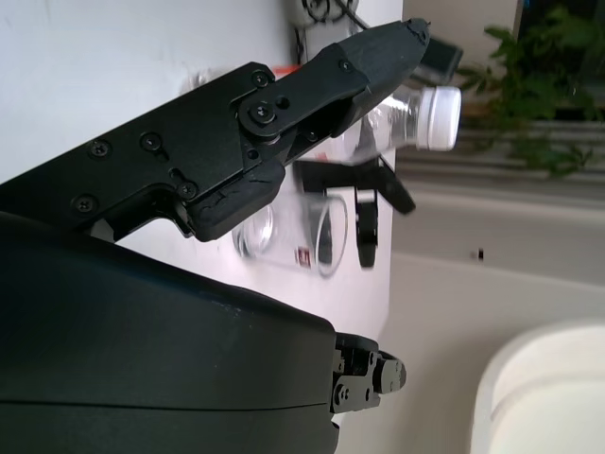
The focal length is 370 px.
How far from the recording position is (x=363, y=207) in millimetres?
484

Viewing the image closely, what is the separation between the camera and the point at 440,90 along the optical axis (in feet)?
0.647

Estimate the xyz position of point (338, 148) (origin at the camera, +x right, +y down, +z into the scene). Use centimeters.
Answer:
(1.6, -4.5, 21.1)

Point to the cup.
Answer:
(283, 233)

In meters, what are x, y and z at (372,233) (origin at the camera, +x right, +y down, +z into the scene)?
(0.085, 0.007, 0.506)

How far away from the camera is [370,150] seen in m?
0.210

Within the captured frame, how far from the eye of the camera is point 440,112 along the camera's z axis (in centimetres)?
19.1

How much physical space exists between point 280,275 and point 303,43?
232mm

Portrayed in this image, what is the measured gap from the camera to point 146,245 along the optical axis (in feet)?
0.779

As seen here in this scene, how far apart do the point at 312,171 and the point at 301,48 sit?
0.122 m

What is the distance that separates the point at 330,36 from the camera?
33.8cm

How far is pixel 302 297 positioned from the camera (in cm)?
45.1

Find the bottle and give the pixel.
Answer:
[416,118]

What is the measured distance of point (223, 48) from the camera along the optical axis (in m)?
0.267
